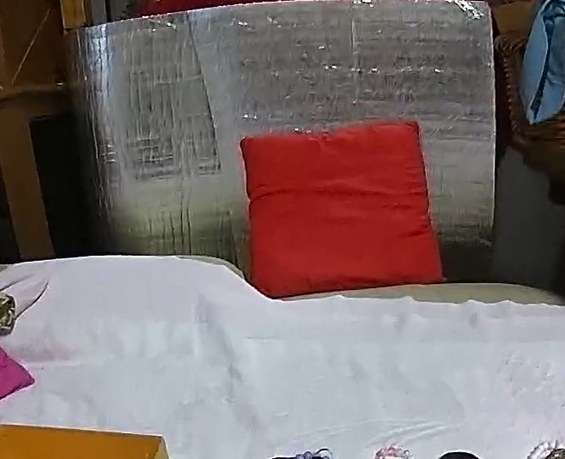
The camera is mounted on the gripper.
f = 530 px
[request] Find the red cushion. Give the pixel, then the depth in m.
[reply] (339, 211), 1.081 m
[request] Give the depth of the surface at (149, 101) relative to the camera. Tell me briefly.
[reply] It's roughly 1.213 m from the lens.
